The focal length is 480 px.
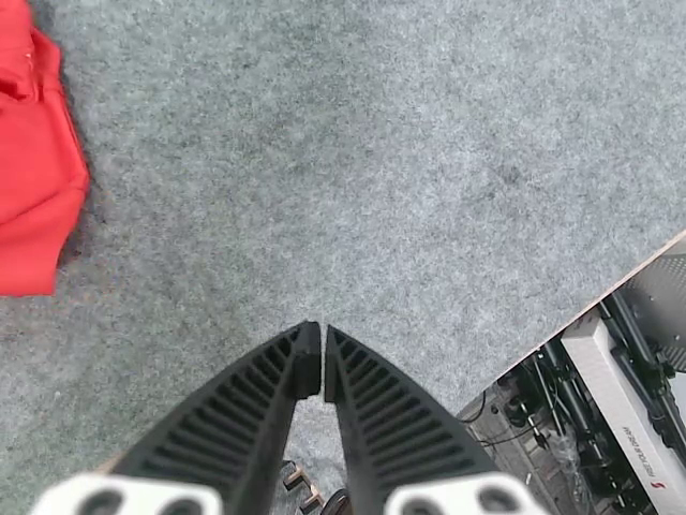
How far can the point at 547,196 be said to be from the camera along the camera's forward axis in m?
0.307

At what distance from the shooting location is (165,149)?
9.80 inches

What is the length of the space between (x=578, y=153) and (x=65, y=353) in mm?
316

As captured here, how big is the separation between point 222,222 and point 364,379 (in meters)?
0.170

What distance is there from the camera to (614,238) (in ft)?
1.050

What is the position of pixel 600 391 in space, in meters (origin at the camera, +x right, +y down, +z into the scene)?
(0.503, 0.271, 0.988)

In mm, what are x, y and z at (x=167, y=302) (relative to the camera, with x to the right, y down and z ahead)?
(-95, 23, 248)

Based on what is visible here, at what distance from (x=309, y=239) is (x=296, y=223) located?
1.1cm

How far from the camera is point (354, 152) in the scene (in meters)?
0.275

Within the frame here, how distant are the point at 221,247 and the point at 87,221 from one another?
65mm

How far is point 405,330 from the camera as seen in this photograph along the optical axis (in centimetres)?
28.1

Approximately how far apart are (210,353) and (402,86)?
185 millimetres

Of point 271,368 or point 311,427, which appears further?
point 311,427

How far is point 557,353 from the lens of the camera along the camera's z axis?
1.018 m

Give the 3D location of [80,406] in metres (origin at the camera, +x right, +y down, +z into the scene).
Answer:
(-0.133, 0.072, 0.237)

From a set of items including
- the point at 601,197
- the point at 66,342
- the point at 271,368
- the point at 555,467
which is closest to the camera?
the point at 271,368

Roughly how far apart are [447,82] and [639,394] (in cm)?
90.6

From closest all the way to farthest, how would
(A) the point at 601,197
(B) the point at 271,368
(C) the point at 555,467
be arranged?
(B) the point at 271,368 → (A) the point at 601,197 → (C) the point at 555,467

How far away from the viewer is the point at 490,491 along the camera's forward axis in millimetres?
73

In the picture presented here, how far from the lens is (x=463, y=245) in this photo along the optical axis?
29.2 cm

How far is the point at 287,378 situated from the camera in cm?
11.1

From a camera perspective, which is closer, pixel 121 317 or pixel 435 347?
pixel 121 317
